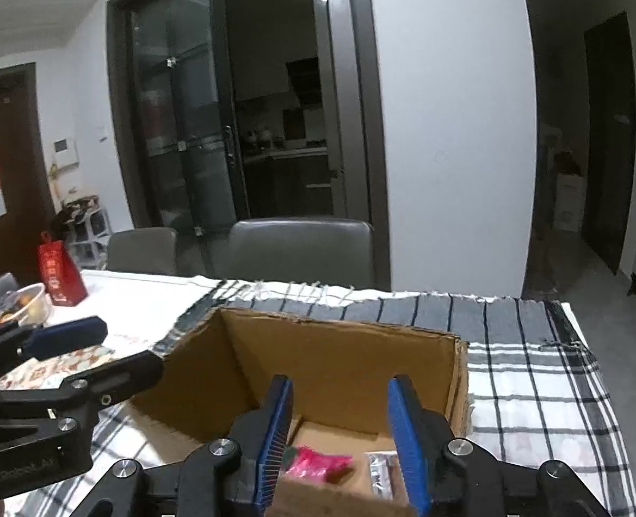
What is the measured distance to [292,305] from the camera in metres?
0.621

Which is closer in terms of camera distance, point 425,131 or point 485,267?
point 425,131

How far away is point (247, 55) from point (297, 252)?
3.610 m

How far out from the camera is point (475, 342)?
17.72 inches

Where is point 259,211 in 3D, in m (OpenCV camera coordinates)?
(-0.670, -0.541, 3.771)

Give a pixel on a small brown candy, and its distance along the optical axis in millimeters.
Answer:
(342, 473), 280 millimeters

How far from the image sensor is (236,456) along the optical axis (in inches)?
2.86

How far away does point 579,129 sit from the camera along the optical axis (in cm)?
236.1

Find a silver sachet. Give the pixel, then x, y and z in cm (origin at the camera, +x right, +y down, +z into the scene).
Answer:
(382, 470), at (6.0, 20.2, 27.1)

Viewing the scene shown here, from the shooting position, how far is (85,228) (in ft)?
5.999

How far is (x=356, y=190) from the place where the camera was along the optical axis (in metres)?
1.531

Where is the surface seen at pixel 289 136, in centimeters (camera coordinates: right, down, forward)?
(-35.0, -144.0, 376.4)

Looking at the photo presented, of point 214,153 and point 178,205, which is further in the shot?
point 178,205

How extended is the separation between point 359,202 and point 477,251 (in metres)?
0.578

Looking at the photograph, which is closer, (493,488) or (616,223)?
(493,488)

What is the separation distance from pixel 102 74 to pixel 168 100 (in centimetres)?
58.5

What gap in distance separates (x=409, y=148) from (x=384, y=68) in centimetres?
33.3

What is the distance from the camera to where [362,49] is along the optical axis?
112.0cm

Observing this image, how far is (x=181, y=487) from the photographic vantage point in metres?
0.059
